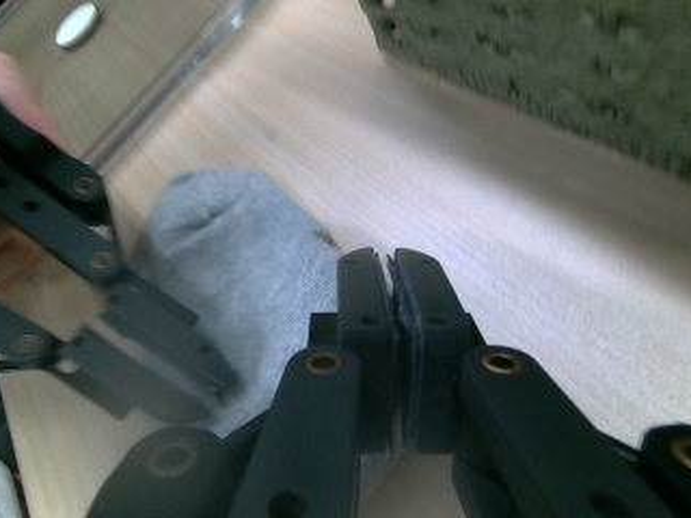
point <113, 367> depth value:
12cm
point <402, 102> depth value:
16cm
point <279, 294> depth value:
14cm
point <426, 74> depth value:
16cm
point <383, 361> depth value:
7cm
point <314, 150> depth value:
17cm
